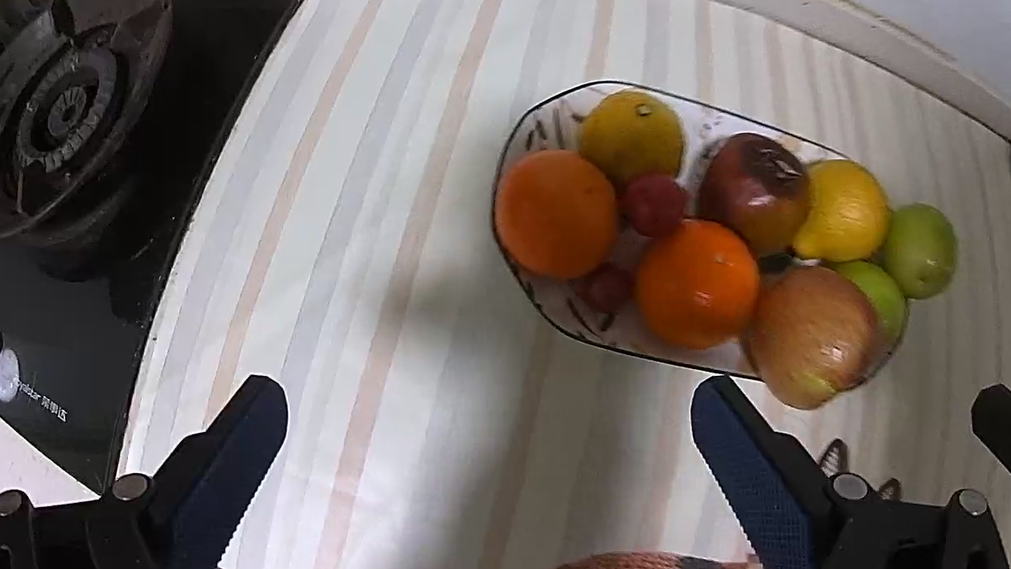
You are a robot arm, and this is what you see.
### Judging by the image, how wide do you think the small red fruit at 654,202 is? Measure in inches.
Close to 1.2 in.

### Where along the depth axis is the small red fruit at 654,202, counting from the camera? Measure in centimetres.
The camera is 22.8 cm from the small red fruit at 654,202.

